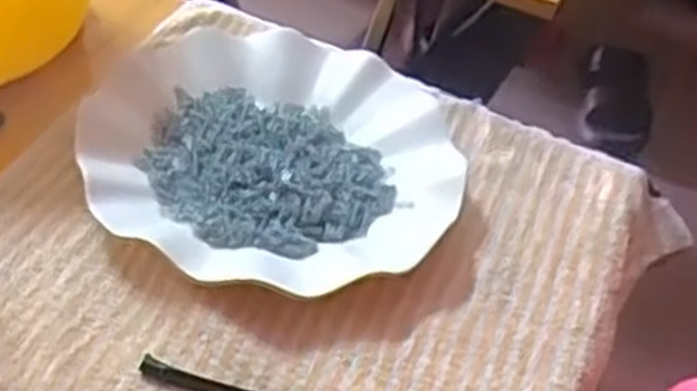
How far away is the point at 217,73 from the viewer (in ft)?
1.693

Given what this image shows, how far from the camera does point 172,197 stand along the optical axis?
445 millimetres

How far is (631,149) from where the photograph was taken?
4.773 ft

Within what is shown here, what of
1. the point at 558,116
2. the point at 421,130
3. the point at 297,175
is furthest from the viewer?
the point at 558,116

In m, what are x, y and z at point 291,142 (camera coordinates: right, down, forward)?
(-0.029, -0.026, 0.481)

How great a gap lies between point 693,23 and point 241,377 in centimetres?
146.7

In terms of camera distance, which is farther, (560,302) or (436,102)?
(436,102)

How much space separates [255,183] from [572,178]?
0.568 feet

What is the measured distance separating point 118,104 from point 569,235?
0.230 m

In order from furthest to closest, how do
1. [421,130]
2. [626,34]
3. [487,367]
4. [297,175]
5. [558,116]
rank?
[626,34], [558,116], [421,130], [297,175], [487,367]

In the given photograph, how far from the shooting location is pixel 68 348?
38.5cm

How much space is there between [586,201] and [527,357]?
115 millimetres

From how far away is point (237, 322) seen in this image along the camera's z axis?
40.4 centimetres

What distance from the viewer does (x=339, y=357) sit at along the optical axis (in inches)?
15.95

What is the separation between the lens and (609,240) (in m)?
0.493

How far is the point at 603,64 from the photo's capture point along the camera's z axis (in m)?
1.390

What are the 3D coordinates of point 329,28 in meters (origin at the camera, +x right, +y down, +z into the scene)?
(-0.032, -0.290, 1.674)

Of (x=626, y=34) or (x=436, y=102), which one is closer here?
(x=436, y=102)

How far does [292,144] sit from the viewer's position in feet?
1.577

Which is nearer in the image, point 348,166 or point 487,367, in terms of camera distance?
point 487,367

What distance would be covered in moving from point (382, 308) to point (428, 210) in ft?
0.200

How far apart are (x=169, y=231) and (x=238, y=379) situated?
7.8cm

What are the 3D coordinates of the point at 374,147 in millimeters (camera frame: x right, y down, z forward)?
(13, -25, 500)
